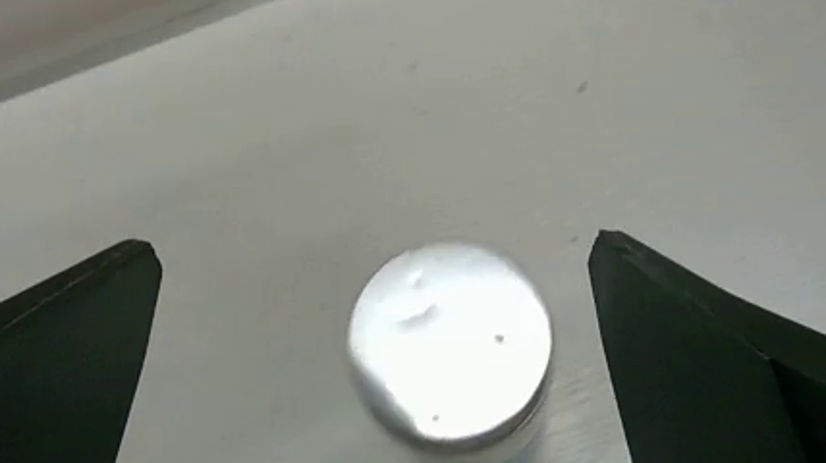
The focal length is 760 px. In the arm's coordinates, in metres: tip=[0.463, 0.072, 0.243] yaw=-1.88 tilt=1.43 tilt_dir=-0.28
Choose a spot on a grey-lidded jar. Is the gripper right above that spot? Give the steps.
Grey-lidded jar: pixel (452, 326)
Spot straight below the gripper: (424, 358)
Offset right in the picture ≈ 0.008 m
Offset up in the picture ≈ 0.009 m
Picture right, in the arm's axes = (cos(yaw), sin(yaw)) = (cos(-1.88), sin(-1.88)) = (-0.304, -0.953)
Picture up, in the arm's axes = (-sin(yaw), cos(yaw)) = (0.953, -0.304)
Move = offset right · picture right + offset up · picture up = 0.008 · (-0.304, -0.953) + 0.009 · (0.953, -0.304) = (0.006, -0.010) m
Target = tip + move = (0.463, 0.072) + (0.006, -0.010) = (0.469, 0.062) m
Distance to move = √(0.006² + (-0.010)²) = 0.012 m
Lined up (within 0.02 m)? 0.012 < 0.02, so yes
